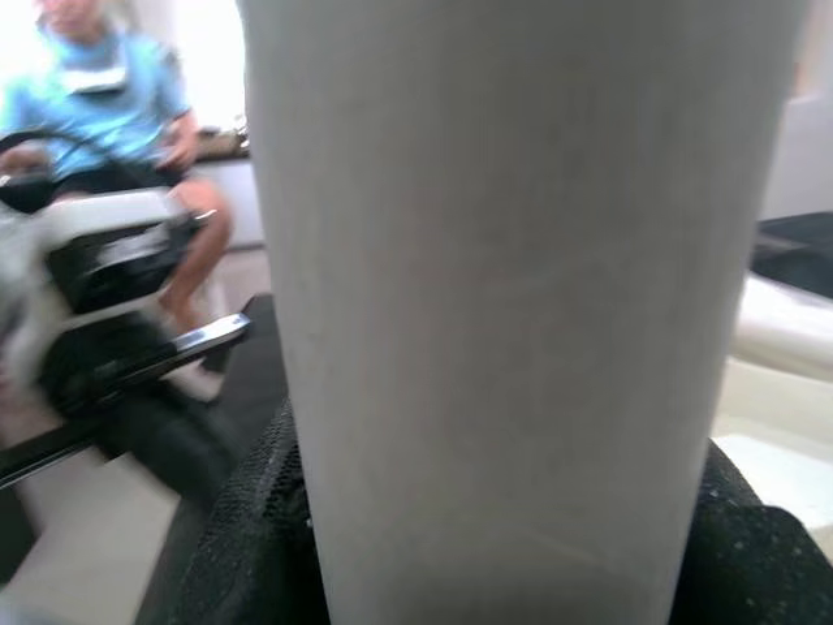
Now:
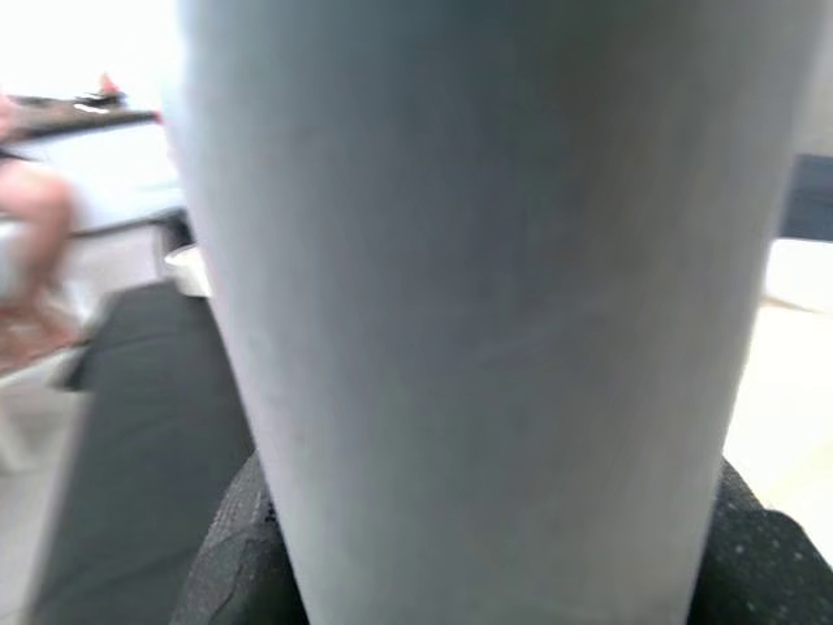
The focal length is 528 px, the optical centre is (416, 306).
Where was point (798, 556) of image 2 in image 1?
on the gripper
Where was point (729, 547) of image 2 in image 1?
on the gripper
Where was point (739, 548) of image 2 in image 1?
on the gripper
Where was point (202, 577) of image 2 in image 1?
on the gripper
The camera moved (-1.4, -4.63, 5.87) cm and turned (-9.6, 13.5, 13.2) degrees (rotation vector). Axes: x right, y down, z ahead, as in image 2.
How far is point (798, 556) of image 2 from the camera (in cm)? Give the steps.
Same point in image 1: it moves with the camera, so can't triangulate
Depth by eye ≈ 6.0 cm
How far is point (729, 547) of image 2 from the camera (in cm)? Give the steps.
Same point in image 1: it moves with the camera, so can't triangulate
Depth by eye ≈ 6.2 cm
